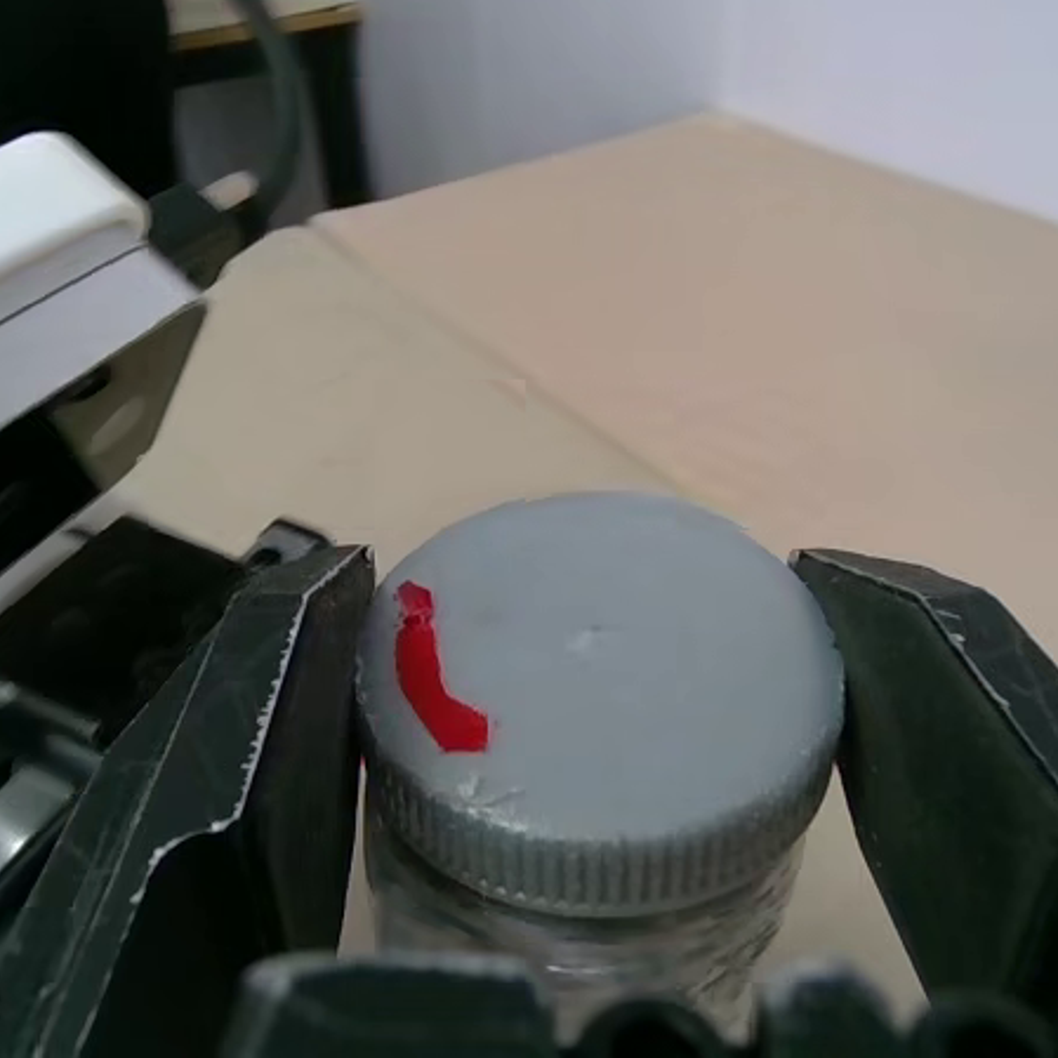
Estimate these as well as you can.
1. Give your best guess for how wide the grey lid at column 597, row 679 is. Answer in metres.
About 0.043 m across.
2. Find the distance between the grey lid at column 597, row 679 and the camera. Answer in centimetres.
8.2 cm.
